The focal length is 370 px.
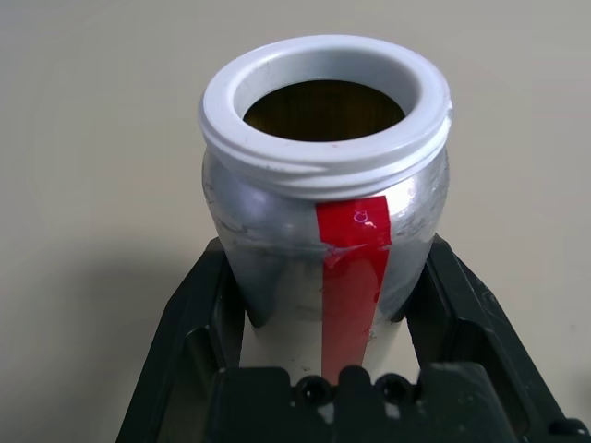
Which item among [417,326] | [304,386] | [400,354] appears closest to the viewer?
[304,386]

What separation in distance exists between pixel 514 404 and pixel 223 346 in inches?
2.34

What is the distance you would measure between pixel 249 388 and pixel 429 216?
1.82 inches

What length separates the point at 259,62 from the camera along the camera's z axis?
8.0 cm

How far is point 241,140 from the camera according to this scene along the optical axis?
0.063m

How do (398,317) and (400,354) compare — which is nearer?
(398,317)

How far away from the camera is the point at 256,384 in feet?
0.201

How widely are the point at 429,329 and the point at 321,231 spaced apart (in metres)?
0.045

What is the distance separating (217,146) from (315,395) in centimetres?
4.7

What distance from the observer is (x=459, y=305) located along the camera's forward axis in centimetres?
8.0

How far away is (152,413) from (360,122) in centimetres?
7.7

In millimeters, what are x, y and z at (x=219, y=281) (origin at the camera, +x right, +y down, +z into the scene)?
(-19, 14, 90)

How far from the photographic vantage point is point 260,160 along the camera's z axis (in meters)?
0.061

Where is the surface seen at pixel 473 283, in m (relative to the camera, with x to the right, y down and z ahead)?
(0.042, 0.014, 0.086)

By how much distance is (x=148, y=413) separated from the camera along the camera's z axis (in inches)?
2.50

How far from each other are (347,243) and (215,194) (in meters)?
0.028

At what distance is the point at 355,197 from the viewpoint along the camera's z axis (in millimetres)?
63

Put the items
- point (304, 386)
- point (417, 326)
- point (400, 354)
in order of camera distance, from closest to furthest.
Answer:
1. point (304, 386)
2. point (417, 326)
3. point (400, 354)

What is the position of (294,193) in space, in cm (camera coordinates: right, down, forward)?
(-0.1, -0.5, 6.2)

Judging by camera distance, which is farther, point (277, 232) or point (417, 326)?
point (417, 326)

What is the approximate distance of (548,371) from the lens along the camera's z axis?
162mm

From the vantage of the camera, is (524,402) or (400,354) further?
(400,354)

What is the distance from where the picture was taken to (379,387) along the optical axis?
6.1cm
